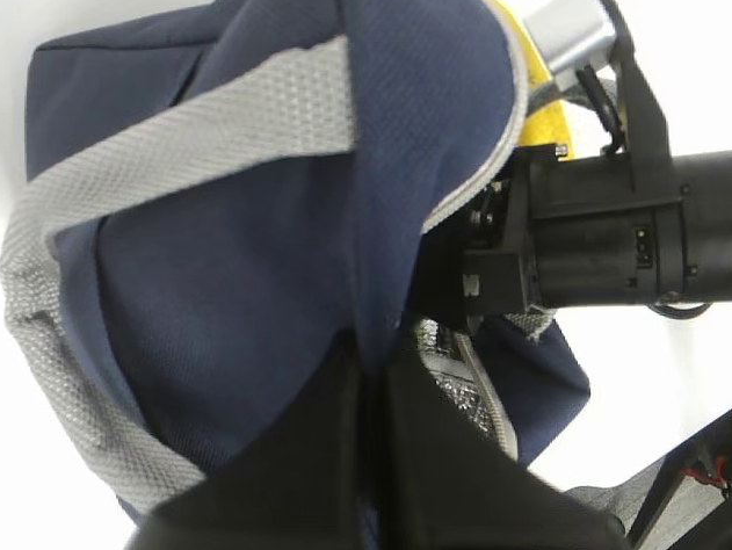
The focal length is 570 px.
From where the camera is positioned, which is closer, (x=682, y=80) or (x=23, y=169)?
(x=23, y=169)

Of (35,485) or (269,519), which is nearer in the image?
(269,519)

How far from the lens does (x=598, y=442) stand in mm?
455

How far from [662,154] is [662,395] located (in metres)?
0.361

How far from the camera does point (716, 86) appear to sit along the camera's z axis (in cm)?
47.3

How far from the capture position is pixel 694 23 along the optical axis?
0.456 m

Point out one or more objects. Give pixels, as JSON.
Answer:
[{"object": "grey strap handle", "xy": [168, 134]}]

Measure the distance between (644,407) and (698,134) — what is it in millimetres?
228

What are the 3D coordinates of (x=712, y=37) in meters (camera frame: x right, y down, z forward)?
(0.284, -0.195, 0.466)

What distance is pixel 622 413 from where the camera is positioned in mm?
463

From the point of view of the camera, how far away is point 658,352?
47.3 cm

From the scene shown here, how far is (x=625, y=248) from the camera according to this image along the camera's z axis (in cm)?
18.4

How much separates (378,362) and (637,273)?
118 mm

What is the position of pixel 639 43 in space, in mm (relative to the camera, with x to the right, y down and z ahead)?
(209, -177, 435)

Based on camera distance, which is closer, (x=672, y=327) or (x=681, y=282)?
(x=681, y=282)

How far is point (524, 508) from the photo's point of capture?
0.061 metres

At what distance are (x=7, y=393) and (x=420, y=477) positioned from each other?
294mm

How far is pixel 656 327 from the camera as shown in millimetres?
469
